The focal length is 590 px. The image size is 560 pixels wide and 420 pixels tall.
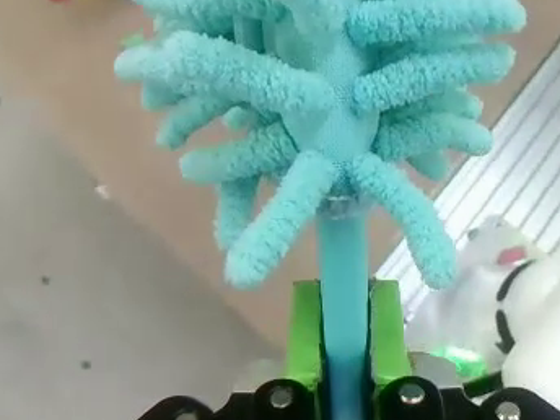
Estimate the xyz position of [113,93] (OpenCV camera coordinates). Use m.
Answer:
(-0.192, -0.129, 0.649)

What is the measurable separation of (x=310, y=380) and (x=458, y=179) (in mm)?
710

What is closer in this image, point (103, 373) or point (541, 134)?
point (541, 134)

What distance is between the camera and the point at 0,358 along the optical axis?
1484 mm

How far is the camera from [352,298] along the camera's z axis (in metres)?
0.121

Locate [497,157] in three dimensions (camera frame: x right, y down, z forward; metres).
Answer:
(0.305, -0.073, 0.792)

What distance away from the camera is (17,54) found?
25.83 inches

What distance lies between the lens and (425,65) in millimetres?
100

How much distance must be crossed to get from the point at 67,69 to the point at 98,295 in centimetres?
98.5

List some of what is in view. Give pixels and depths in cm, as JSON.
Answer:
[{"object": "duster", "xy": [319, 0], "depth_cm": 8.6}]

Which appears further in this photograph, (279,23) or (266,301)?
(266,301)

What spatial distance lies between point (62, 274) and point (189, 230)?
41.40 inches

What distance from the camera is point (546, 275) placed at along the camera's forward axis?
507 millimetres

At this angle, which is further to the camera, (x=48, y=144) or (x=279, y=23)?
(x=48, y=144)

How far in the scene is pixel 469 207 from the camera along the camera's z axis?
78.0cm

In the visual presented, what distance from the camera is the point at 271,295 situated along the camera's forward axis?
2.006 feet

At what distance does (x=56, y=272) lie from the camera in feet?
5.046

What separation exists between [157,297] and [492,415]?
1.492 metres
